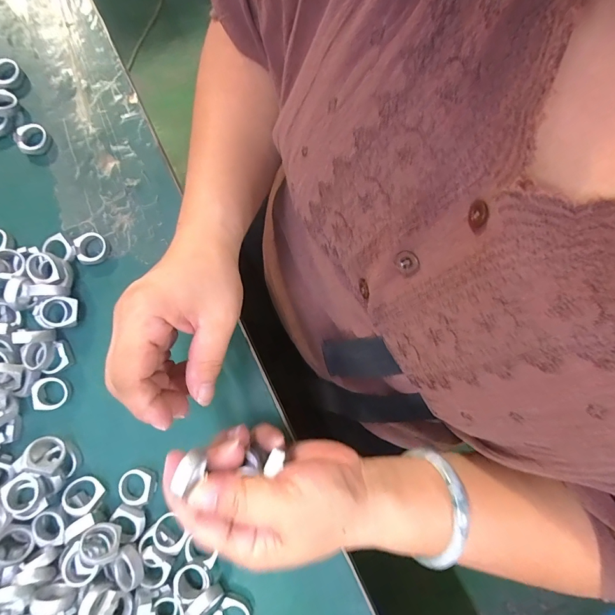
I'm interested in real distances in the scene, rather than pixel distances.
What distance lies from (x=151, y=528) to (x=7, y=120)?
367mm

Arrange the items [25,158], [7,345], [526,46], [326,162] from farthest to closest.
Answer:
[25,158]
[7,345]
[326,162]
[526,46]

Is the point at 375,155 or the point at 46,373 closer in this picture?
the point at 375,155

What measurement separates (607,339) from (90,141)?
395mm

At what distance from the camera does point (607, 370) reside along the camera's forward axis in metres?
0.14

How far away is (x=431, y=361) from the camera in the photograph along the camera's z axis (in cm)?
19.9

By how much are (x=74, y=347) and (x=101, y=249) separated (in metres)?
0.09

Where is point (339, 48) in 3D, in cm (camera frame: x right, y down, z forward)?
(1.6, -12.8, 17.5)

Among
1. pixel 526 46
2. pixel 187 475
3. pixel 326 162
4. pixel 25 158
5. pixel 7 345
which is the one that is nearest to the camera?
pixel 526 46

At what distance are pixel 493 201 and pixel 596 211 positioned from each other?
37 mm

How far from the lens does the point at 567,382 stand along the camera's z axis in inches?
5.97

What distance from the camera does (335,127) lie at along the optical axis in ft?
0.62

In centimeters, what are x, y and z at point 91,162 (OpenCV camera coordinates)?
(-19.4, -13.0, 31.7)

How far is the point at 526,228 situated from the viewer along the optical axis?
145 mm

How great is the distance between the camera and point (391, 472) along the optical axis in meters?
0.23

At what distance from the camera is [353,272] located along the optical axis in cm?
22.3

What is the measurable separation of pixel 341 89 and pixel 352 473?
0.21 metres

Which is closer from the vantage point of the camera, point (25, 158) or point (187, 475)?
point (187, 475)

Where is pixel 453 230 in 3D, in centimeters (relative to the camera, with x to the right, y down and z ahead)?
(7.2, -3.8, 17.3)

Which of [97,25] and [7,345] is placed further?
[97,25]

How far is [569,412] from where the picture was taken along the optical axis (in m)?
0.15

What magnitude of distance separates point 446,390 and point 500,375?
0.123 feet

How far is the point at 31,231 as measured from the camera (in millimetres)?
303
